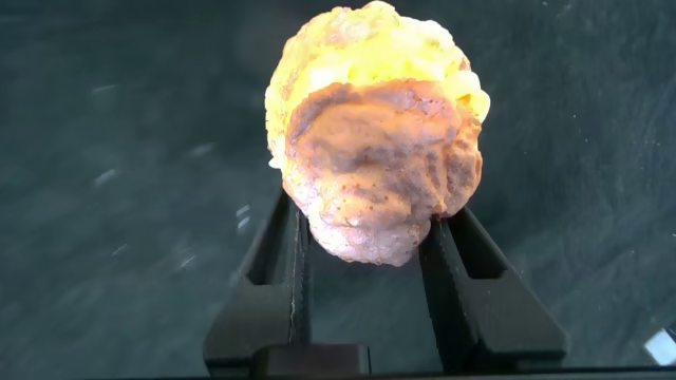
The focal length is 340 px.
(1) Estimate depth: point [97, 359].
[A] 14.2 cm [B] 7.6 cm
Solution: [A] 14.2 cm
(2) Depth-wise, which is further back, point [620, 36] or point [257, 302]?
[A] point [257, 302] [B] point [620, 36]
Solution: [B] point [620, 36]
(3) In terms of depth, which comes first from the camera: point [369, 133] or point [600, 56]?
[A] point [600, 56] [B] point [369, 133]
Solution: [B] point [369, 133]
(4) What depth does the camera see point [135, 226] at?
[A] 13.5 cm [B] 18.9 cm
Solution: [A] 13.5 cm
